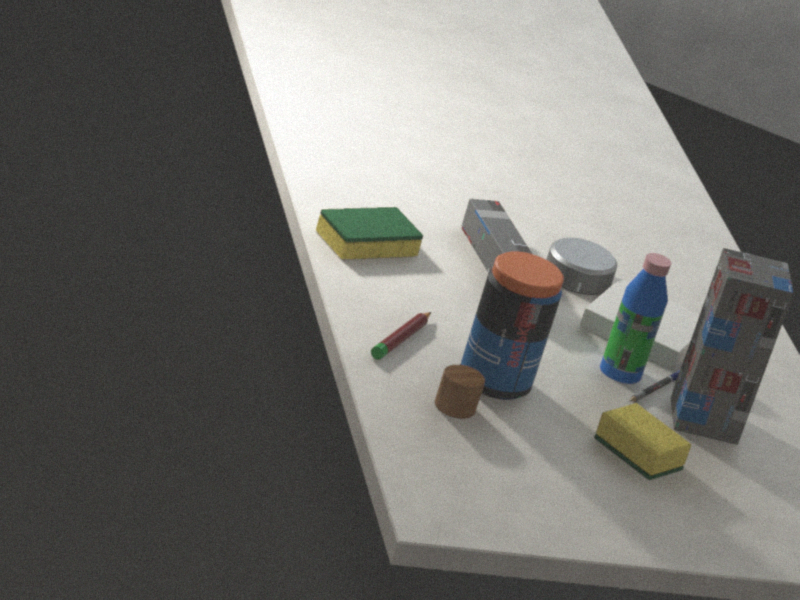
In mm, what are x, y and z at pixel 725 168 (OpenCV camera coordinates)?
(682, -275, 5859)

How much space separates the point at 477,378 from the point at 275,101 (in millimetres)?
720

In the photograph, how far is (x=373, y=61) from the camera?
381.6 cm

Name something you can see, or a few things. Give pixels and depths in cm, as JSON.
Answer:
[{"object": "cylinder", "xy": [459, 391], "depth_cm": 302.2}, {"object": "box", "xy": [731, 346], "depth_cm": 308.5}]

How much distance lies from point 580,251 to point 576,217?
0.553ft

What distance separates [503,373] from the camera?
3.076m

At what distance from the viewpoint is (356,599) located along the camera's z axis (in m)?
4.148

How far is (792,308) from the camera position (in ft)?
17.599

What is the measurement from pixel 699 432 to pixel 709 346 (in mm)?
111

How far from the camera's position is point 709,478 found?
3065 millimetres

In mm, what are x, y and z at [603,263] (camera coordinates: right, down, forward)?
(246, -44, 3377)

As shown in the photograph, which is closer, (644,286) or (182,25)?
(644,286)

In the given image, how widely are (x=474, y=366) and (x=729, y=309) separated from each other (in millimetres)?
287

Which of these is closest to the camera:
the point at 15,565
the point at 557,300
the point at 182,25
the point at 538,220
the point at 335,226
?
the point at 557,300

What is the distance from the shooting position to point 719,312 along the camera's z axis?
10.057 feet

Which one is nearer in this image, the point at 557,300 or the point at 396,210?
the point at 557,300

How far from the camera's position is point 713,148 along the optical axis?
593.4 centimetres

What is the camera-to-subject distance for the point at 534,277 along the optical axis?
3046mm
